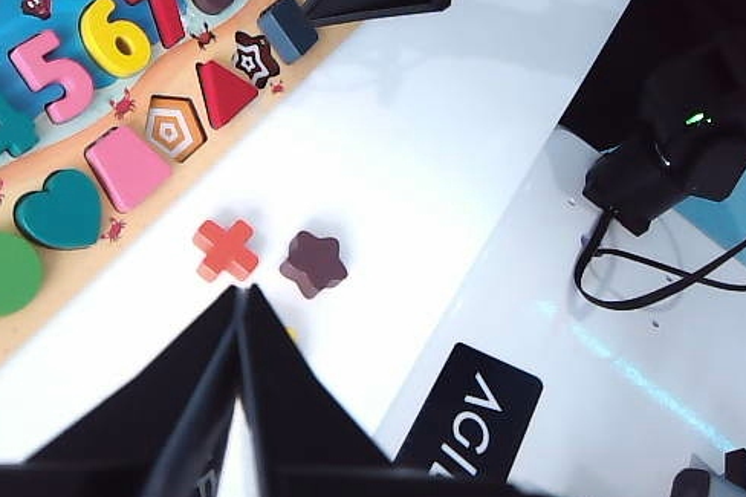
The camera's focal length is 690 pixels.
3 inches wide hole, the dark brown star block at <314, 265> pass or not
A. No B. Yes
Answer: B. Yes
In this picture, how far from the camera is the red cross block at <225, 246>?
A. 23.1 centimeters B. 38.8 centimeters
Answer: B. 38.8 centimeters
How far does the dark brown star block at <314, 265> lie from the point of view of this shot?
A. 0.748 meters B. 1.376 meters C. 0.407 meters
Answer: C. 0.407 meters
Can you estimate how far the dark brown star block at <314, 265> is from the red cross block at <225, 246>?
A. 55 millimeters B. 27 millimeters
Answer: A. 55 millimeters
